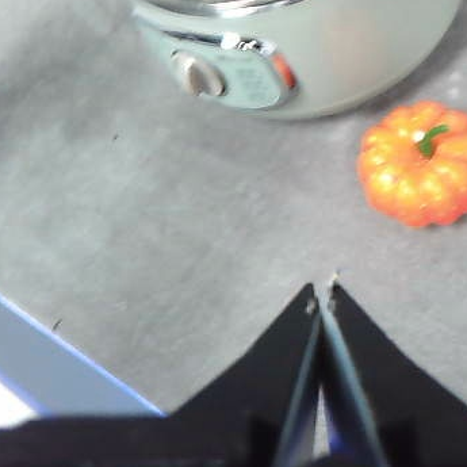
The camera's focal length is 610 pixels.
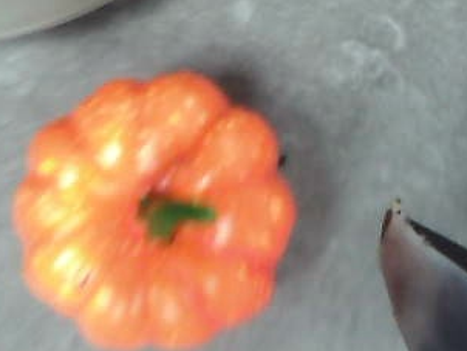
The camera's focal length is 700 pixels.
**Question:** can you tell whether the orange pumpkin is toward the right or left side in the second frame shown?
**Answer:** left

